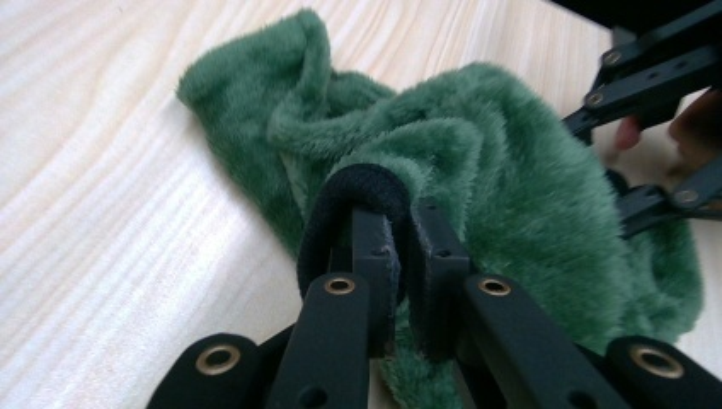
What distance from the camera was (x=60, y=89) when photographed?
165mm

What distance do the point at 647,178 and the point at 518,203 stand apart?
169 mm

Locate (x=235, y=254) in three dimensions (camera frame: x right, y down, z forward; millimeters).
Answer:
(-51, 20, 149)

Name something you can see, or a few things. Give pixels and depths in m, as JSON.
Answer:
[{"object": "black cuff", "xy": [358, 190], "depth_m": 0.096}]

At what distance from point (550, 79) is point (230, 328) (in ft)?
0.832

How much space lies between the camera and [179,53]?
0.190 m

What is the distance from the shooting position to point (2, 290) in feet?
0.411

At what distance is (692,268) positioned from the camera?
0.163 metres

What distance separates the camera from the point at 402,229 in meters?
0.095

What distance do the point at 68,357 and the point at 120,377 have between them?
1.8 centimetres

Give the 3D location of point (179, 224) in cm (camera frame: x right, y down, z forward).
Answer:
(-7.4, 0.8, 15.0)

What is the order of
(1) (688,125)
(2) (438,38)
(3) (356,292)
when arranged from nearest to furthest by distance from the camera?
(3) (356,292) → (1) (688,125) → (2) (438,38)

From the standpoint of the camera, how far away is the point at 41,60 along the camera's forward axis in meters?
0.170

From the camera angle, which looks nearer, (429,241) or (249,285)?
(429,241)

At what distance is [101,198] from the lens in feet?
0.482

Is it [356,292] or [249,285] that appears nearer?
[356,292]

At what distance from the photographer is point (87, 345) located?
0.405ft

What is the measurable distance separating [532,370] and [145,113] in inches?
7.22
